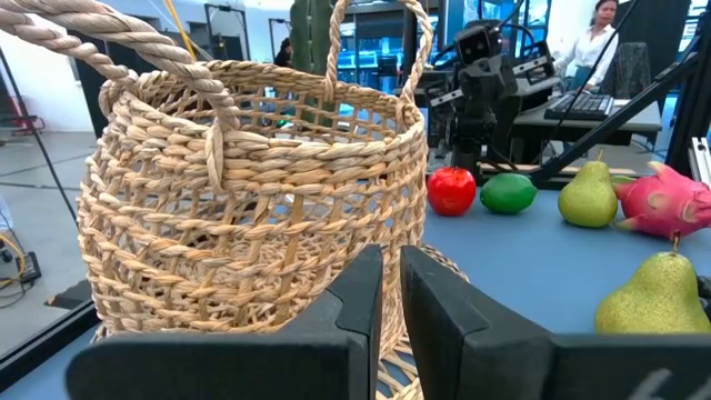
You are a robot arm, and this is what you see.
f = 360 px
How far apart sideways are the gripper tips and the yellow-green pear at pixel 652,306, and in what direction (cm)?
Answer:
21.7 cm to the right
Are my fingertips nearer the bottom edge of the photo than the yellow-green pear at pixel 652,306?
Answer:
no
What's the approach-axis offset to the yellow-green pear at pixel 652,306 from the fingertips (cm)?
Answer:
approximately 13.6 cm
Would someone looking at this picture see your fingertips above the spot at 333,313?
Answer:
yes
